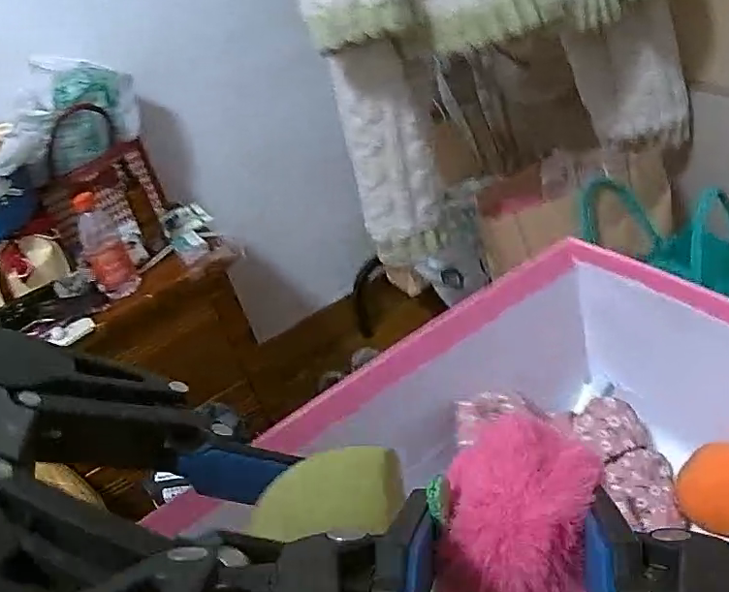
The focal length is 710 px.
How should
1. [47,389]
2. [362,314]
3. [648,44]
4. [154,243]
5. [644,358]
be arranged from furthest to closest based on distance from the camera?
[362,314] → [154,243] → [648,44] → [644,358] → [47,389]

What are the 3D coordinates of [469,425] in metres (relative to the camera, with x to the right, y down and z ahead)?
(0.047, 0.058, 0.320)

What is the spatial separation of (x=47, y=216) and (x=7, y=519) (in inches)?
45.71

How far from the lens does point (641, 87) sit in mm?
1080

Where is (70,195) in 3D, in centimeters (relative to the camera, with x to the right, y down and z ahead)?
(-52.3, -17.9, 119.4)

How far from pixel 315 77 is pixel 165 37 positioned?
344mm

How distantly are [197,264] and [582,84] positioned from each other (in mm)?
682

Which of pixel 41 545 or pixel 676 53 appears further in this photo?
pixel 676 53

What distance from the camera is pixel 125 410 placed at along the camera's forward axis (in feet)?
0.699

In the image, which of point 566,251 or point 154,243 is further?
point 154,243

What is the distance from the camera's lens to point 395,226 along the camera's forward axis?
3.369 feet

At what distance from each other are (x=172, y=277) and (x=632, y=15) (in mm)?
824

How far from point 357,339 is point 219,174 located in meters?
0.526

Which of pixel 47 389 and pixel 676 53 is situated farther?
pixel 676 53

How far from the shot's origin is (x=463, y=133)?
1.486 metres

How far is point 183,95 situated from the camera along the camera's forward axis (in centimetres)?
139.0

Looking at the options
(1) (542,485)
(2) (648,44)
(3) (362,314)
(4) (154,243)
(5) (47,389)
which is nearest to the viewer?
(1) (542,485)

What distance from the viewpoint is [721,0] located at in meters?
0.961

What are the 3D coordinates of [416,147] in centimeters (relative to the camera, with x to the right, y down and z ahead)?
(6.8, -20.4, 98.1)

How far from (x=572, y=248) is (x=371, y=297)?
1382 mm

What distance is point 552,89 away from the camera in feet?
4.250

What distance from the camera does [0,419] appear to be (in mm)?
180

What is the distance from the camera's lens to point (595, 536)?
0.111 meters
